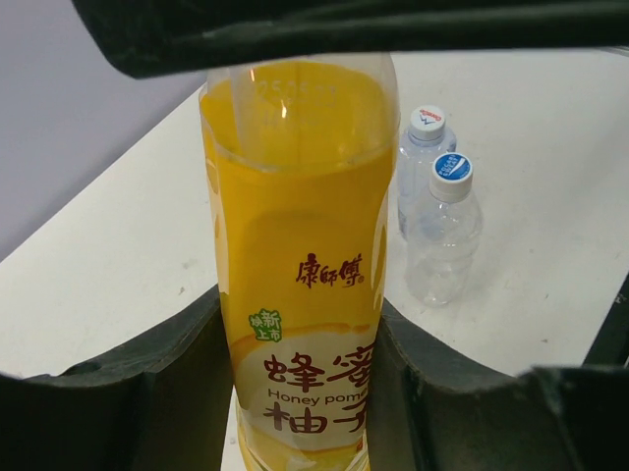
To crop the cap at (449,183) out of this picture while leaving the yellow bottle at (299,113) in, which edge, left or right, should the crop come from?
Right.
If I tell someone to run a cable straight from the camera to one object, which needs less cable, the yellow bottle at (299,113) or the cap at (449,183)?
The yellow bottle.
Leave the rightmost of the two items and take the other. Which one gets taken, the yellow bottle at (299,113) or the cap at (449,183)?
The yellow bottle.
